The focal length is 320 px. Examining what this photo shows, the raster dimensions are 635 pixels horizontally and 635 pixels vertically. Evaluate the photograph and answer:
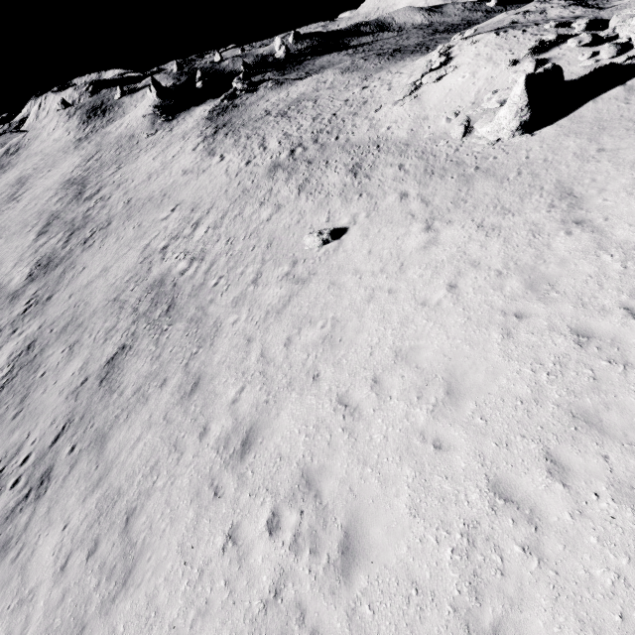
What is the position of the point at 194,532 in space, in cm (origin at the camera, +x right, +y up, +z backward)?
(-314, -550, -813)

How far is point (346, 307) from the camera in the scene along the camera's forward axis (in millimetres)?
11945

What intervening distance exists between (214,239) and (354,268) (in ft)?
38.7

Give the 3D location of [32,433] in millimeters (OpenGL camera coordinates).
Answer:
(-12704, -5148, -14141)

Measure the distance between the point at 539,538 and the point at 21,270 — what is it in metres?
38.1

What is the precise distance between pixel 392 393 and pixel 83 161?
202 ft

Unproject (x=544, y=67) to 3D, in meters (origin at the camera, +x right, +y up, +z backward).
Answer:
(9.46, 10.41, -13.24)

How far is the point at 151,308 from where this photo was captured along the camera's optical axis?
18453mm

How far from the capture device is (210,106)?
155 ft

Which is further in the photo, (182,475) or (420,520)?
(182,475)

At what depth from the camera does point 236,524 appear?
7.78 m

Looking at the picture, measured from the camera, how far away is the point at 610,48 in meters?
14.6

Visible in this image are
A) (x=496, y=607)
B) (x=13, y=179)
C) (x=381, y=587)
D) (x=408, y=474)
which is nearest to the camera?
(x=496, y=607)

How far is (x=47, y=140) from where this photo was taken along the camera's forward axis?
7094 cm

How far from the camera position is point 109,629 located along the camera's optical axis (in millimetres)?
7391

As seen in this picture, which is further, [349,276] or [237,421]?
[349,276]

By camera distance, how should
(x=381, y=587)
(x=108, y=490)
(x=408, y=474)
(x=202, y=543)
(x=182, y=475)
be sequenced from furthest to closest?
(x=108, y=490) > (x=182, y=475) > (x=202, y=543) > (x=408, y=474) > (x=381, y=587)

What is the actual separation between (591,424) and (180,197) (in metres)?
30.7

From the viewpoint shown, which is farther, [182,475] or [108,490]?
[108,490]

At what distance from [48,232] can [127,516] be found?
3472cm

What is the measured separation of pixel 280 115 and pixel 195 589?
3900cm

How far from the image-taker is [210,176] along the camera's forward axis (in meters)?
29.0

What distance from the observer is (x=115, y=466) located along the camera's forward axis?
36.7 feet
